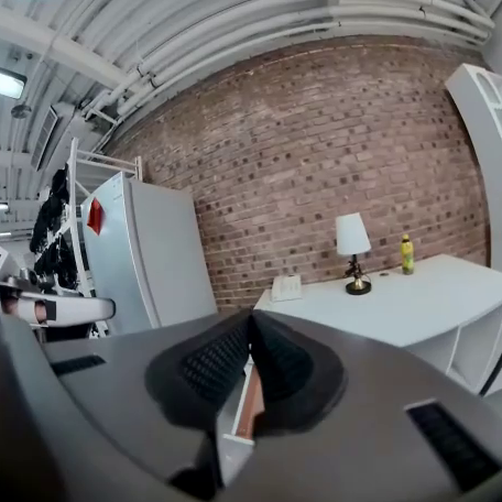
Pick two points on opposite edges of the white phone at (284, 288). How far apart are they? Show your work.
Real size ≈ 16.0 cm
Edge pixels: (272, 288), (301, 288)
Size in the image = 301 - 272 = 29 px
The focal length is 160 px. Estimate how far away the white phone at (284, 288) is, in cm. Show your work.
Depth = focal length × real size / size in the image = 160 × 16.0 / 29 = 88.3 cm
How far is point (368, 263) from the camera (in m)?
0.88
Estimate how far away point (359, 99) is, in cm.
82.7
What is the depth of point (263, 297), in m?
0.94
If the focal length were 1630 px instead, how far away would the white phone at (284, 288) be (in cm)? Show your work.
Depth = focal length × real size / size in the image = 1630 × 16.0 / 29 = 899.3 cm
